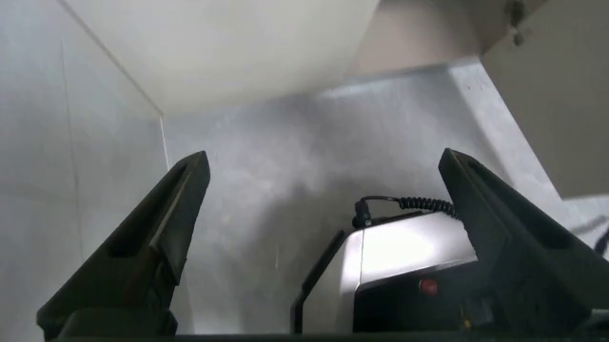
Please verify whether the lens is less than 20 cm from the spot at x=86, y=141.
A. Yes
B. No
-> B
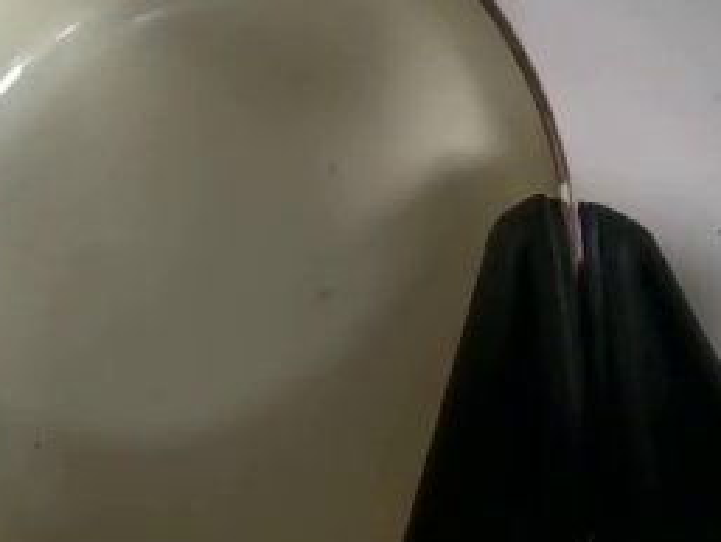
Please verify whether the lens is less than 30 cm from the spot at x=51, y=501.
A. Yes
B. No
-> A
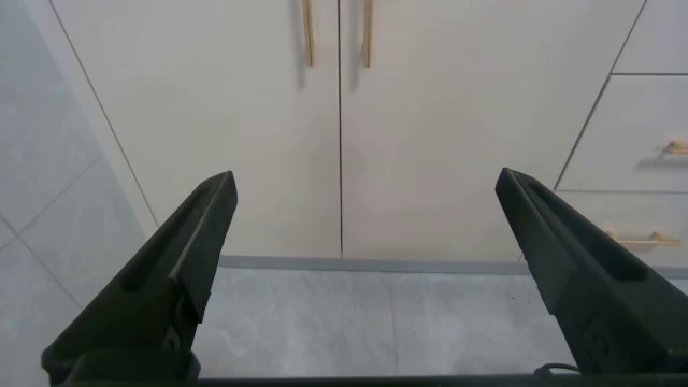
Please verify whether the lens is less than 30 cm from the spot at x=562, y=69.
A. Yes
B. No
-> B
